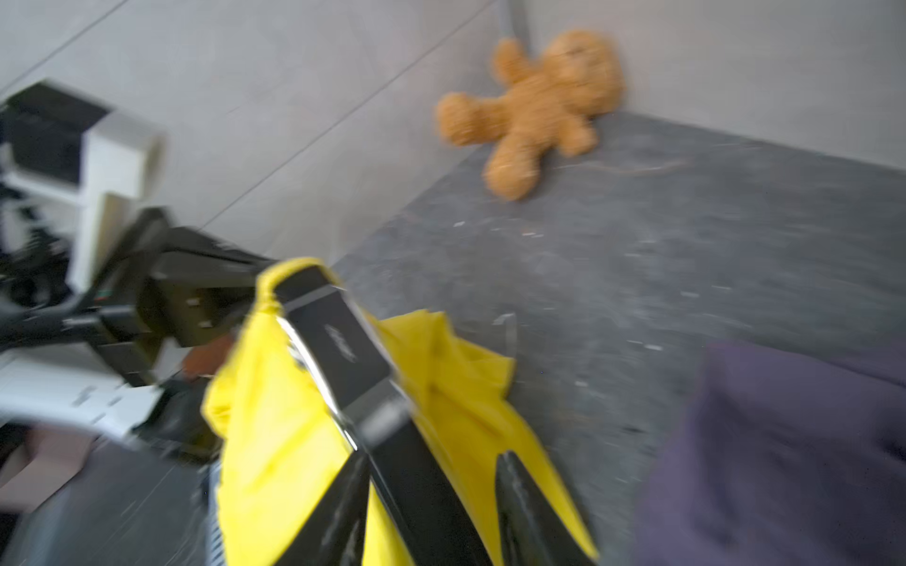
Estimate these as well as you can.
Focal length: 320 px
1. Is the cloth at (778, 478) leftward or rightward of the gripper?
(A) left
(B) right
(B)
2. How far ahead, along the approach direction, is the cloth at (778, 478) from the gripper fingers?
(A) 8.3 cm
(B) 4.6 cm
(A)
